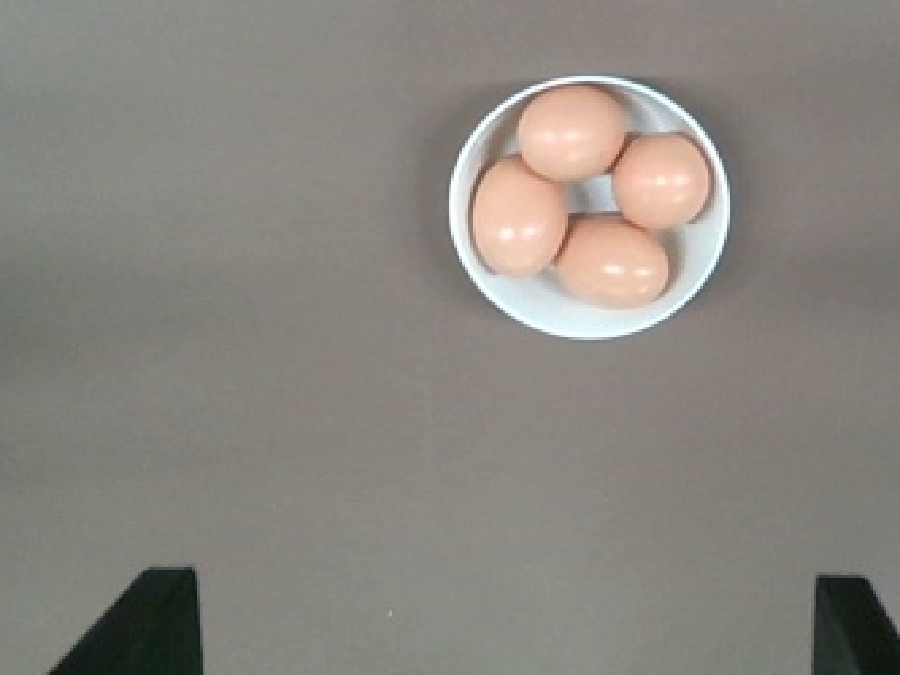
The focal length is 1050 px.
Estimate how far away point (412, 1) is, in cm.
46.5
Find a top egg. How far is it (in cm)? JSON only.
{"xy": [568, 125], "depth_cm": 42.9}
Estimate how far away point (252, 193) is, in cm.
49.7
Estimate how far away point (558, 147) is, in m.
0.430
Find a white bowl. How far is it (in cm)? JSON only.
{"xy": [533, 301], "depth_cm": 46.9}
